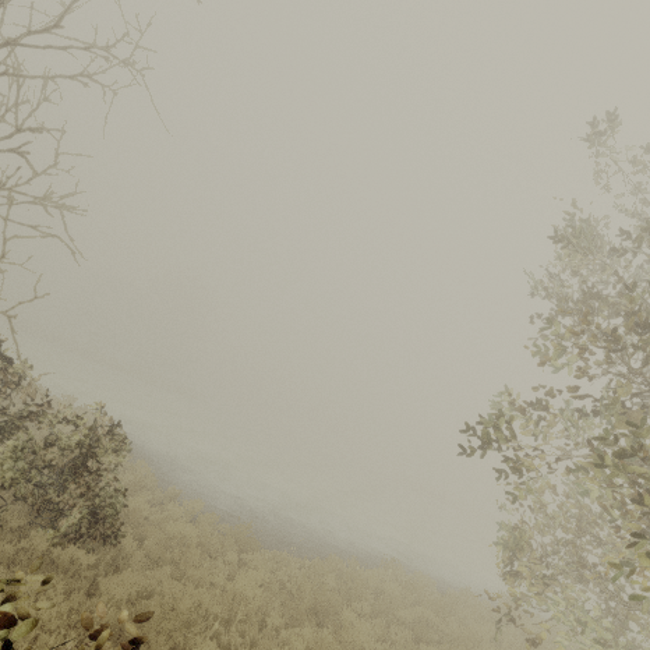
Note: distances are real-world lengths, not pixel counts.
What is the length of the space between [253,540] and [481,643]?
5925 millimetres

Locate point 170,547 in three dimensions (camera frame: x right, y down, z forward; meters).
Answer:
(-3.17, 4.62, 9.23)

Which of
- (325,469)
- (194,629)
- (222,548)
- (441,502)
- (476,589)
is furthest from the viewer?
(441,502)

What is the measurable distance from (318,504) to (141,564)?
16078mm

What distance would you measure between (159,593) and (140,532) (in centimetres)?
213

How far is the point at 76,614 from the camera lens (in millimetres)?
6050

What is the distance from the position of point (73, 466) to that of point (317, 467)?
34.9 meters

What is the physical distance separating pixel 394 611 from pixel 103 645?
10.3 meters

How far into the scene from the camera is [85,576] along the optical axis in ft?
23.2

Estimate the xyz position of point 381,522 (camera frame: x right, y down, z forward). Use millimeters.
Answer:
(3288, 11457, 25476)

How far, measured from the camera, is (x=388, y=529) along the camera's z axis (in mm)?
23959

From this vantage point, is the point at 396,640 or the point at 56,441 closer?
the point at 56,441

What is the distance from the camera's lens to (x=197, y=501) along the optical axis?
11.7m

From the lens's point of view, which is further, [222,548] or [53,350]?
[53,350]

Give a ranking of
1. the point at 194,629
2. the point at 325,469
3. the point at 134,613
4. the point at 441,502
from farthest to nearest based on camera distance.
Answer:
1. the point at 441,502
2. the point at 325,469
3. the point at 194,629
4. the point at 134,613

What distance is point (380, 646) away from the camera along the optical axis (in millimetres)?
8231

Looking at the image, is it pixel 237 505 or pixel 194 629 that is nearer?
pixel 194 629

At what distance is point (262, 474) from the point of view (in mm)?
24853
